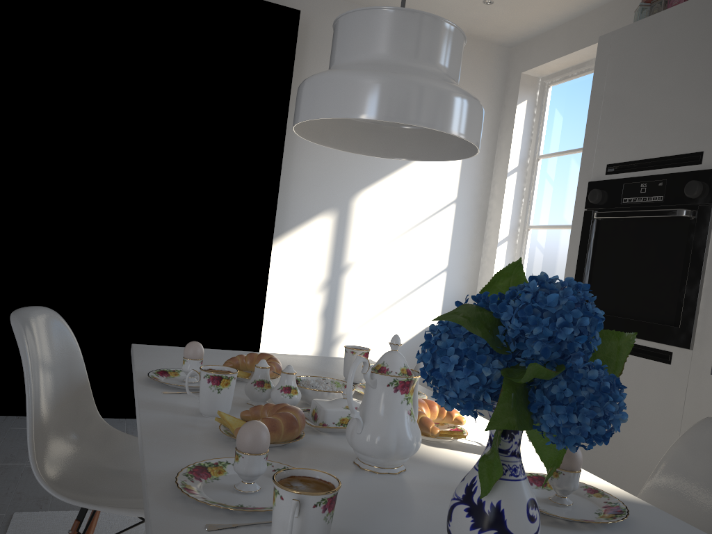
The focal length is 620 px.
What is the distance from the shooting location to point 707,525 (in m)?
1.18

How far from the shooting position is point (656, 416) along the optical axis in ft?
7.15

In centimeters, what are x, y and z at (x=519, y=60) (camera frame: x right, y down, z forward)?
(108, -153, 408)

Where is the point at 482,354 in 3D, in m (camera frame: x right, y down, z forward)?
(0.14, 0.07, 0.69)

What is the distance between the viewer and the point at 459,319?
0.67m

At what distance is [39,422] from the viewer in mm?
1395

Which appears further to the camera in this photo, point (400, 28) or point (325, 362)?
point (325, 362)

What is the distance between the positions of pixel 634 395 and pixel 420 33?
1.72 metres

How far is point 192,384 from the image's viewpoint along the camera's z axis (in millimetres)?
1474

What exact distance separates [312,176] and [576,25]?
5.82 ft

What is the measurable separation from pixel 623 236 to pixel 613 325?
1.15 ft

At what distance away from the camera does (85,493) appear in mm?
1384

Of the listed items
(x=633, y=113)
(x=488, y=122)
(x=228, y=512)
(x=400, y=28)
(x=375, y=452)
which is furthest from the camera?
(x=488, y=122)

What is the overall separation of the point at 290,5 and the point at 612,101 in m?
2.04

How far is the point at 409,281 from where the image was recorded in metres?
4.09

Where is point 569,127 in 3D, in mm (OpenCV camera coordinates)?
(1328, -1019, 3839)

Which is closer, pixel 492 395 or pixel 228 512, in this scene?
pixel 492 395

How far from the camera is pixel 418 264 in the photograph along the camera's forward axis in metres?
4.11

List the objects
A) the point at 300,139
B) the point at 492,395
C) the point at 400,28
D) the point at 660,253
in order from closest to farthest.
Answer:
the point at 492,395 → the point at 400,28 → the point at 660,253 → the point at 300,139

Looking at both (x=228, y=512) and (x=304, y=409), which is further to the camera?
(x=304, y=409)

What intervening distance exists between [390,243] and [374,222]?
6.9 inches

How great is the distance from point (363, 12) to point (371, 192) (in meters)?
2.83

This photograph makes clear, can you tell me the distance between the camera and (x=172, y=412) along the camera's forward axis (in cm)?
123
